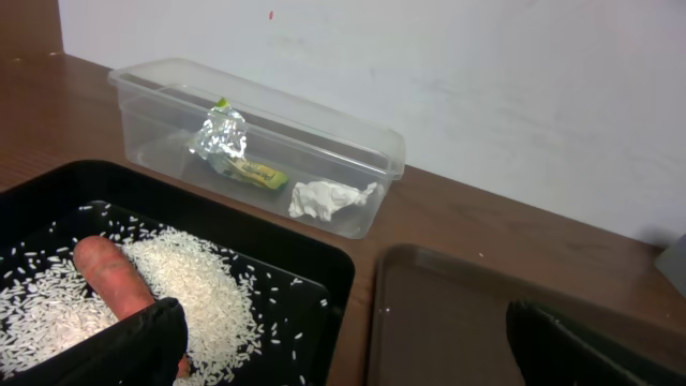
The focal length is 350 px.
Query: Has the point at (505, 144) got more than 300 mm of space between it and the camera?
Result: Yep.
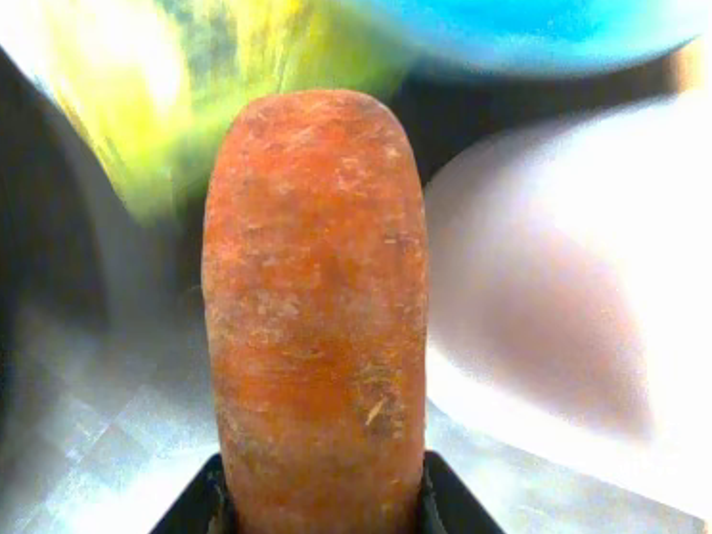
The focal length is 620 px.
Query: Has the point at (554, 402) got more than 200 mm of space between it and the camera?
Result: Nope.
